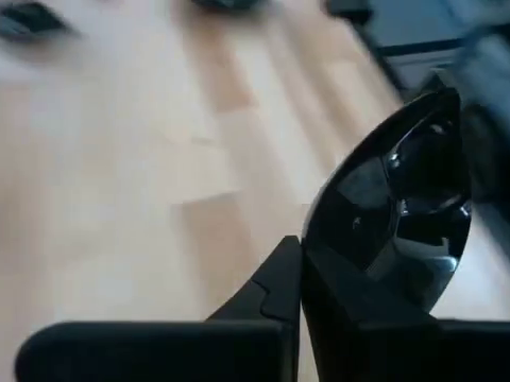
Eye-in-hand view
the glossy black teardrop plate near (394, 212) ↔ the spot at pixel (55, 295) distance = 7.9 inches
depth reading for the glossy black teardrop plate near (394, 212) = 4.7 inches
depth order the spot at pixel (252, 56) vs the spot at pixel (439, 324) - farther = the spot at pixel (252, 56)
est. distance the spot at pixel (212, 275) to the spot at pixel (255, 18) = 10.6 inches
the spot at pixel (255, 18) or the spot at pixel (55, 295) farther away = the spot at pixel (255, 18)
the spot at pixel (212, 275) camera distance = 9.0 inches
